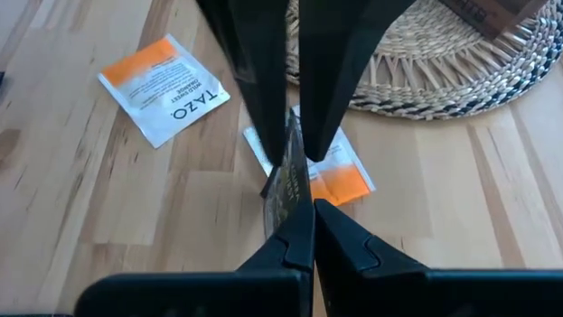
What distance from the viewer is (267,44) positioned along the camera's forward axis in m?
0.091

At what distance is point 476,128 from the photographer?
226 millimetres

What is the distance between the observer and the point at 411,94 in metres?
0.229

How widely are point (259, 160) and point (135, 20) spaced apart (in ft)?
0.553

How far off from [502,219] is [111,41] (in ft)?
1.059

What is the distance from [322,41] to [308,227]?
0.233 ft

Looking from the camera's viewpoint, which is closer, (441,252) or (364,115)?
(441,252)

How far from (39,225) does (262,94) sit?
0.558 ft

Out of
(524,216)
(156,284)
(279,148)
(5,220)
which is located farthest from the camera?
(524,216)

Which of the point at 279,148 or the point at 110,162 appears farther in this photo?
the point at 110,162

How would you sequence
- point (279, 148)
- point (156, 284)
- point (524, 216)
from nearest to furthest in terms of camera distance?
point (156, 284), point (279, 148), point (524, 216)

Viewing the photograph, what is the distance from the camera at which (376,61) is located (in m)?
0.243

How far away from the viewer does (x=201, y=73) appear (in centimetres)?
22.7

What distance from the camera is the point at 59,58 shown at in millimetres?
229

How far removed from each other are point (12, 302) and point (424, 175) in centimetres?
25.9

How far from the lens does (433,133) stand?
222 mm

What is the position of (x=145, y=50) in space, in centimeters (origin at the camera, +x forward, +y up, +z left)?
(23.4, 8.6, 10.8)

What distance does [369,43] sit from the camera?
0.338 ft

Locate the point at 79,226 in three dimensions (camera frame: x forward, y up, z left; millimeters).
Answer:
(178, -41, 122)

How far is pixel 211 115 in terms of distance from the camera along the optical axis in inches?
8.51

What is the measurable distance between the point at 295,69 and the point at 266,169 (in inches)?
3.42

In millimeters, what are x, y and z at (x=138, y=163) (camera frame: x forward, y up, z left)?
(197, -4, 95)

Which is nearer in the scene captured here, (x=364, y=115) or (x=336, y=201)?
(x=336, y=201)
